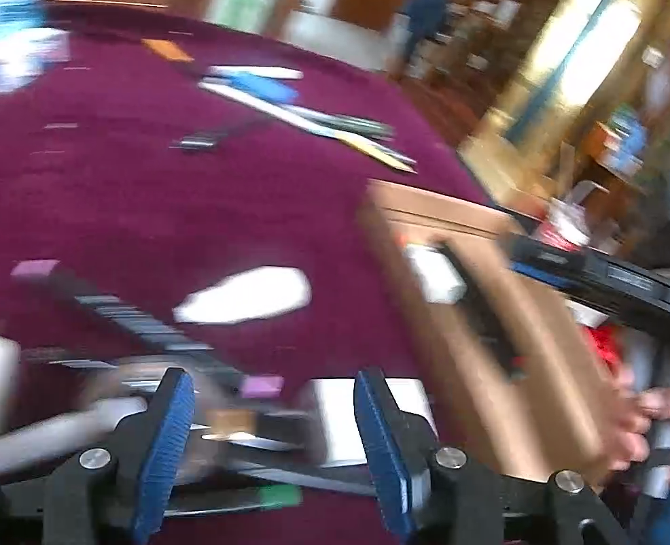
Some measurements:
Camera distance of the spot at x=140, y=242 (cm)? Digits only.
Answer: 24.9
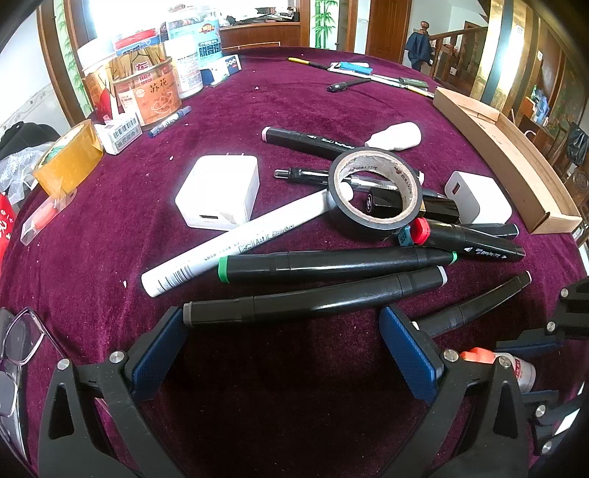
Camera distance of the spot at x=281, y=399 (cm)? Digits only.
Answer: 8.8
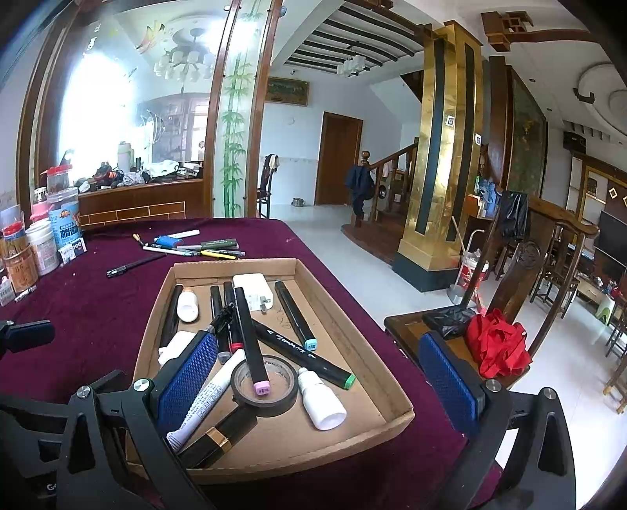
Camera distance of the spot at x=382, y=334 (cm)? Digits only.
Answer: 28.1
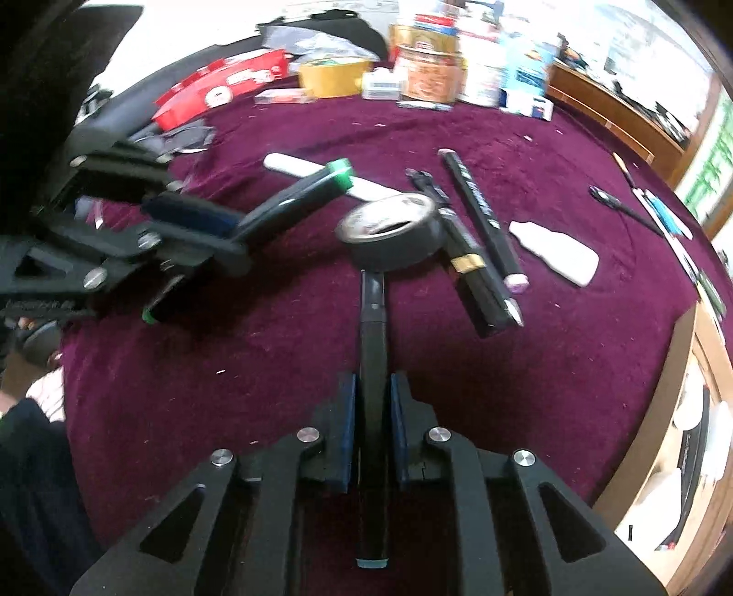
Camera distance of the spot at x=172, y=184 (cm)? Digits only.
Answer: 10.3
